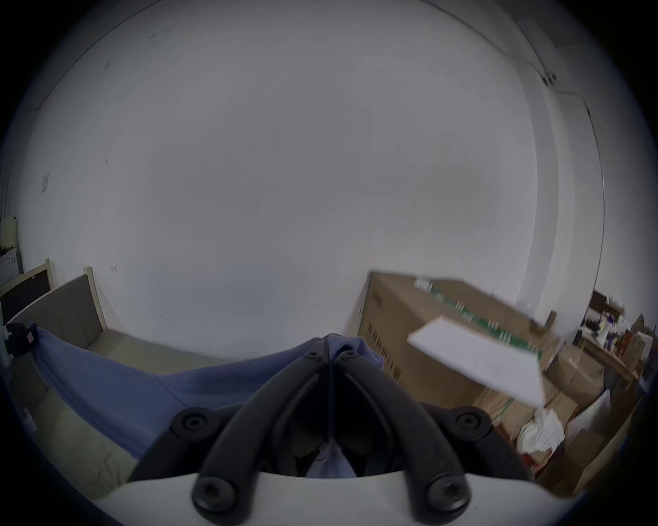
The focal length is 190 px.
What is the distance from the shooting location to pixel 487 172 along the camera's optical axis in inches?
29.01

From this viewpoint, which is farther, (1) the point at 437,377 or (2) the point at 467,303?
(2) the point at 467,303

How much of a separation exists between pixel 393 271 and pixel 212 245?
28.96 inches

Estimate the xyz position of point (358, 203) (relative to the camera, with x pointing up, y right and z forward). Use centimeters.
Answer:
(22.6, 11.2, 70.5)

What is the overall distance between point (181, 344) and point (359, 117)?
1.296 m

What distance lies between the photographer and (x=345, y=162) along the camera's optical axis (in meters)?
0.658

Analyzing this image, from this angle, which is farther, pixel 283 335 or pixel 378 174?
pixel 283 335

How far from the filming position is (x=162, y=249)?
618mm

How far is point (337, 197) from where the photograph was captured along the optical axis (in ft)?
2.260

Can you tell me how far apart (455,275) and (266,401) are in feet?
3.406

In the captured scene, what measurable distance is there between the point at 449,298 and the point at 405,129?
0.694 metres

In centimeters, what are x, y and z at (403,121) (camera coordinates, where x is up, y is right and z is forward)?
(59.2, 31.0, 63.5)

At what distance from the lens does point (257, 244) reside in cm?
68.8

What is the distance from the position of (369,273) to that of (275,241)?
15.40 inches

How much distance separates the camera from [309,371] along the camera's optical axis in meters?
0.078

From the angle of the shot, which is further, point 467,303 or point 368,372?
point 467,303

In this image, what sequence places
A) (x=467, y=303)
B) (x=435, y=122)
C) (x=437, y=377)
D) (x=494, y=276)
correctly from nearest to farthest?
(x=437, y=377)
(x=467, y=303)
(x=435, y=122)
(x=494, y=276)

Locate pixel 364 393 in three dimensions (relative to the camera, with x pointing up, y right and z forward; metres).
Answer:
(-0.051, 0.014, 0.064)

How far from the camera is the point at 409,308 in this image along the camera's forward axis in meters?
0.492

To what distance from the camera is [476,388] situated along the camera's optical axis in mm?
225

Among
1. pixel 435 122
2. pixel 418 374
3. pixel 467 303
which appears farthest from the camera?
pixel 435 122

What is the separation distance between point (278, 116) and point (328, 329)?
888 mm

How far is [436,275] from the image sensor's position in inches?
32.81
